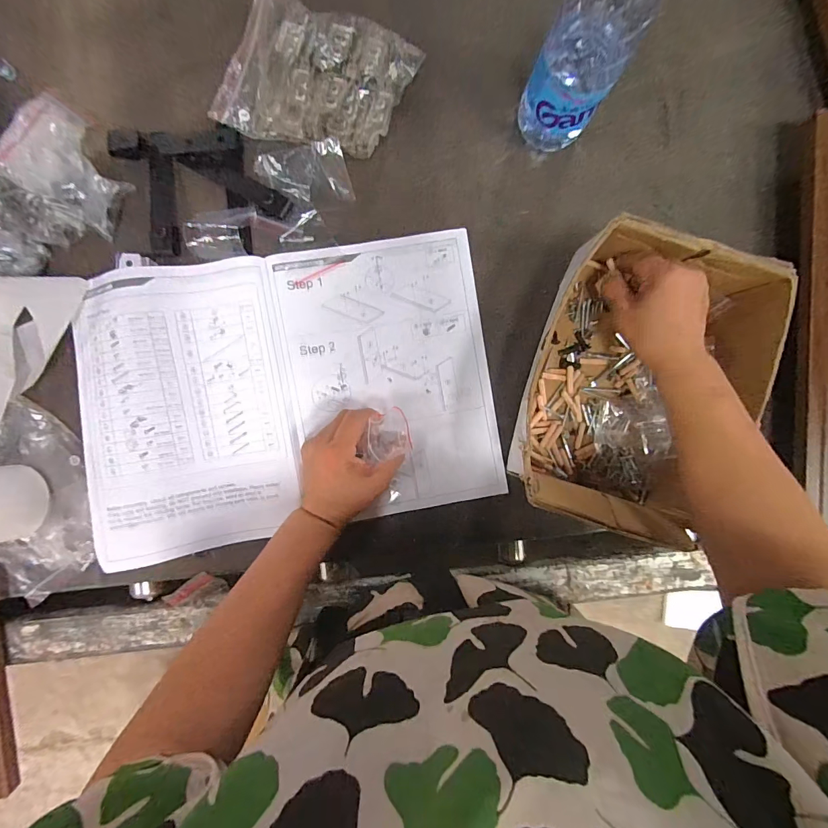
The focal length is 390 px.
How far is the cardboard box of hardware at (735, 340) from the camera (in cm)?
37.5
